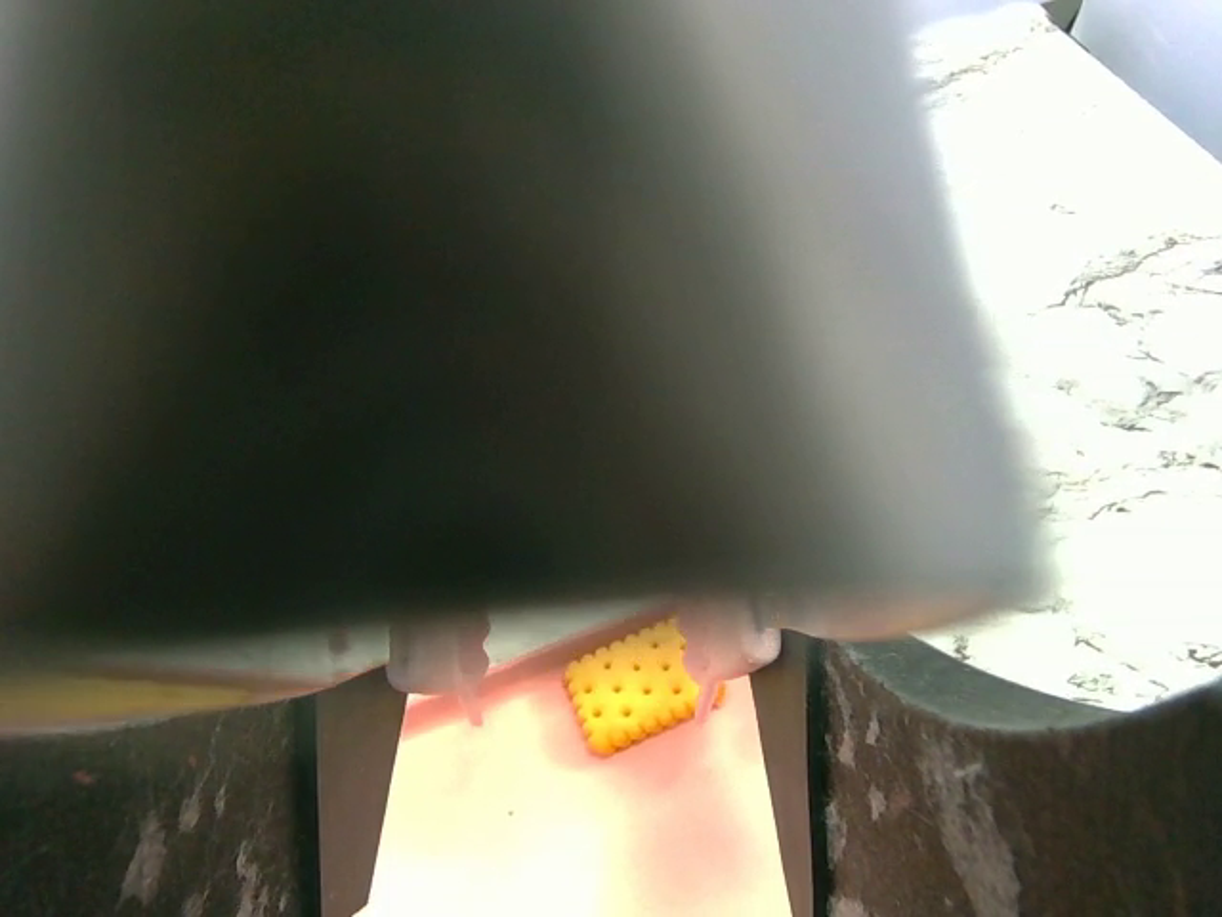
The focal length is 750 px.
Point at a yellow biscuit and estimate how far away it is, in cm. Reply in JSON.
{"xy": [634, 688], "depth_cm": 24.7}
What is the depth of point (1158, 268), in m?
0.339
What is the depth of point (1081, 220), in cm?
36.4
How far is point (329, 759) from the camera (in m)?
0.092
